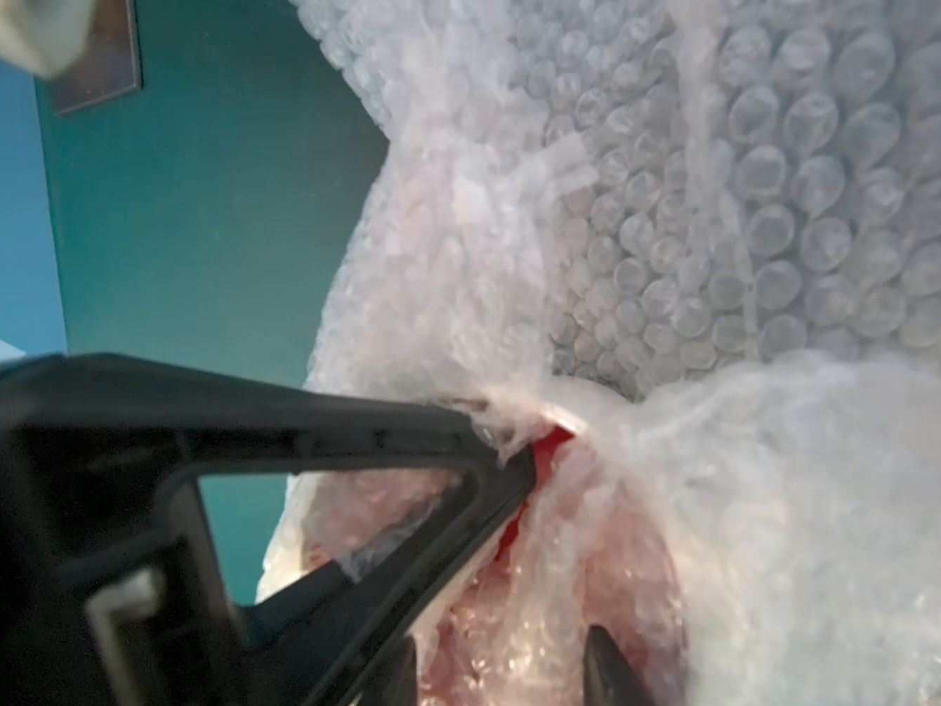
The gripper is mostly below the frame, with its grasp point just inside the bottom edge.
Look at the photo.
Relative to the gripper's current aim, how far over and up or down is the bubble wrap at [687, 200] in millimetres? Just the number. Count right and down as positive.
(43, -79)

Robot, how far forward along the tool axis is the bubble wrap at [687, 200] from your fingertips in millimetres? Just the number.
50

